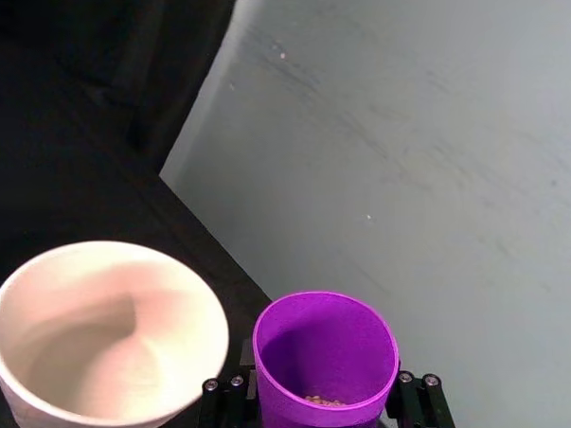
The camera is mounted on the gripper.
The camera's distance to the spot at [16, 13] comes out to 62.1 centimetres.
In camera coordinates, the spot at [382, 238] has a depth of 64.7 centimetres.
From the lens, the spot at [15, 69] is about 55.0 centimetres away.
